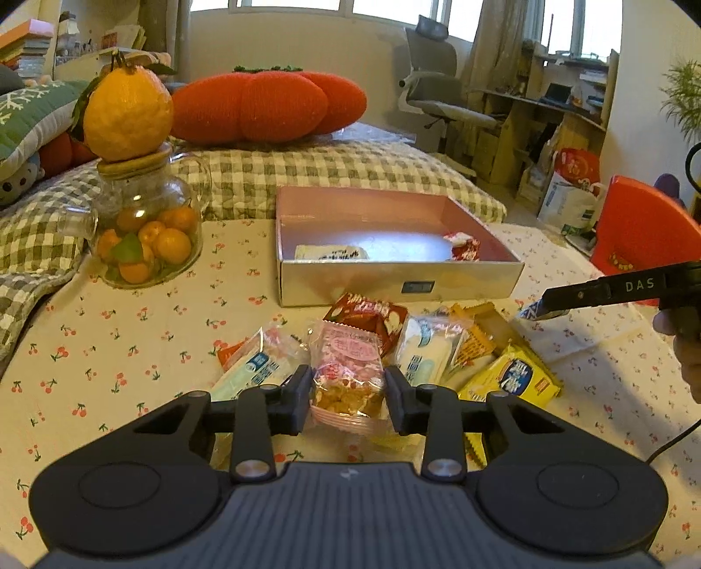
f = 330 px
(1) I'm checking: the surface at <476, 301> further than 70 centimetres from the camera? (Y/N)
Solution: N
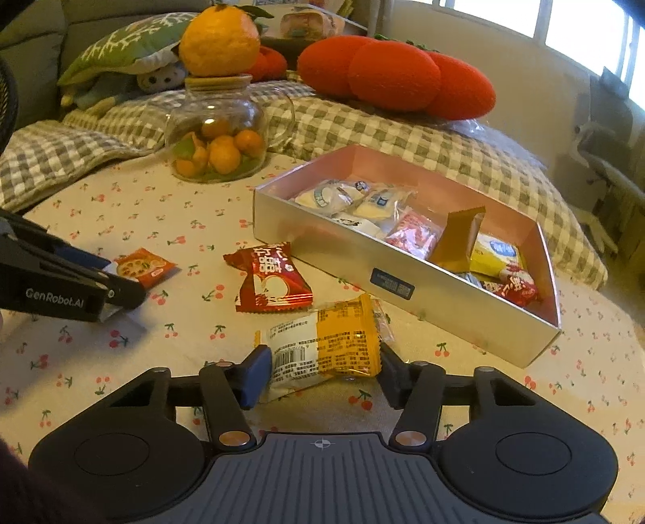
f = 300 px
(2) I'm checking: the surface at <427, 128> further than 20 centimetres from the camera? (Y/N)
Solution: Y
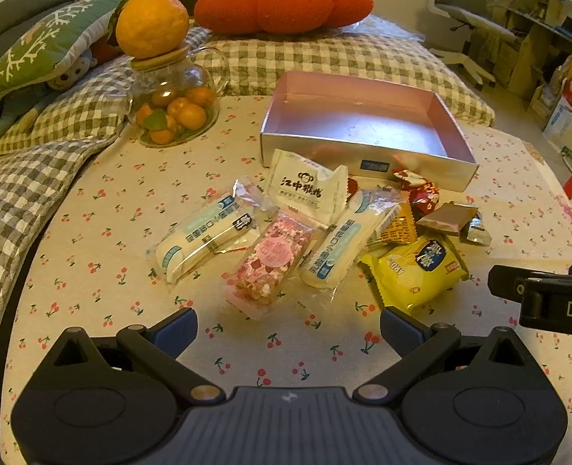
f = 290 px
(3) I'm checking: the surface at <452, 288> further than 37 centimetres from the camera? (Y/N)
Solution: N
